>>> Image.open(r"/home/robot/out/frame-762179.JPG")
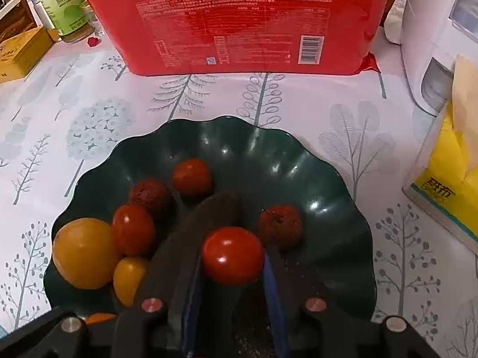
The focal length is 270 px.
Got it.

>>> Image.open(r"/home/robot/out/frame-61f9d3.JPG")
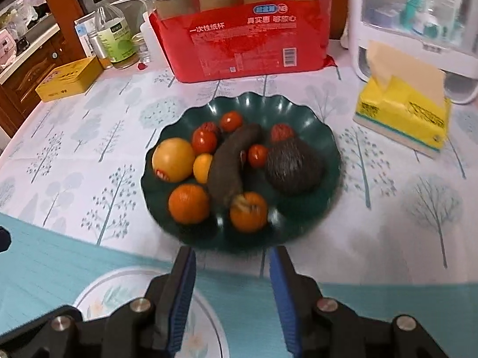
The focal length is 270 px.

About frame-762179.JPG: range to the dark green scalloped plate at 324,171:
0.183 m.
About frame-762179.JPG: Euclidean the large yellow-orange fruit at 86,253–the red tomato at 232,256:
0.104 m.
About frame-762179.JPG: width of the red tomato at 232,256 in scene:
0.027 m.
